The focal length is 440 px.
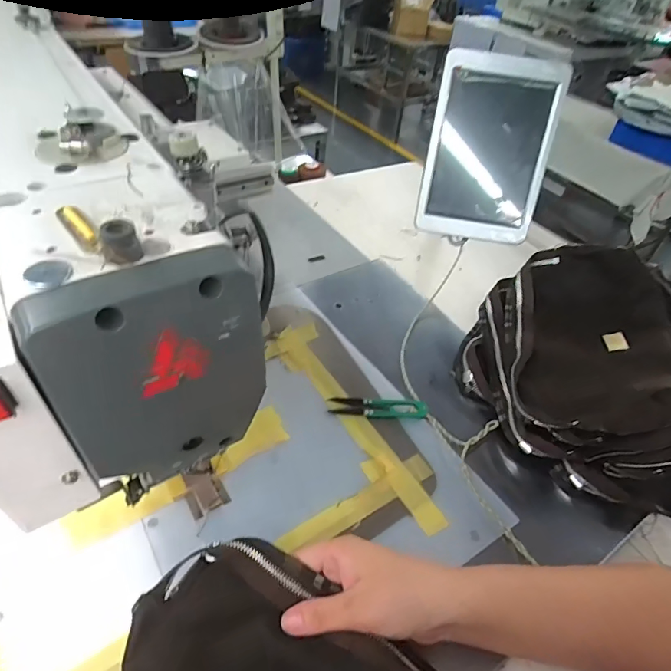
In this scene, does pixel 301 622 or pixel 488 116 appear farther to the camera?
pixel 488 116

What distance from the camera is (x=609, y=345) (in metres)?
0.479

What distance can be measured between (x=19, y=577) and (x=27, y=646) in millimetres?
52

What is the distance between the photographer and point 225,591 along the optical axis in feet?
0.984

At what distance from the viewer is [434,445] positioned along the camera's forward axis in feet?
1.480

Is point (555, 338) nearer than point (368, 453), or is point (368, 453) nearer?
point (368, 453)

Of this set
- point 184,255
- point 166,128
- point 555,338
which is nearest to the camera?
point 184,255

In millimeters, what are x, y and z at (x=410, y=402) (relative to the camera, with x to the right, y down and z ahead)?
(82, 73, 484)

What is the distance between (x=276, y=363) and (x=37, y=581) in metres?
0.285

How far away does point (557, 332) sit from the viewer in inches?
20.96

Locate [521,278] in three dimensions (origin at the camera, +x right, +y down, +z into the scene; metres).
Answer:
(0.234, -0.071, 0.558)

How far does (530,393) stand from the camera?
439 millimetres

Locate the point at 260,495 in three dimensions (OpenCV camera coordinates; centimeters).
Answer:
(-6.9, 14.7, 40.8)

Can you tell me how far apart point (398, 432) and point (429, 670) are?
0.202 meters

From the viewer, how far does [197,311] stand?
0.741 feet

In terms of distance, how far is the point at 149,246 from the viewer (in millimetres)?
231

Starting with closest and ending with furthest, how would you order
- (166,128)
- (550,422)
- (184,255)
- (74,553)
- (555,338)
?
1. (184,255)
2. (74,553)
3. (550,422)
4. (555,338)
5. (166,128)

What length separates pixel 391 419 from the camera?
46.9 centimetres

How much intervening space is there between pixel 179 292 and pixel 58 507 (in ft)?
0.491

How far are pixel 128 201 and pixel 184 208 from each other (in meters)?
0.032

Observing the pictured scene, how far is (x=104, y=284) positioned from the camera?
0.674 feet

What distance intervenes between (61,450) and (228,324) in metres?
0.107
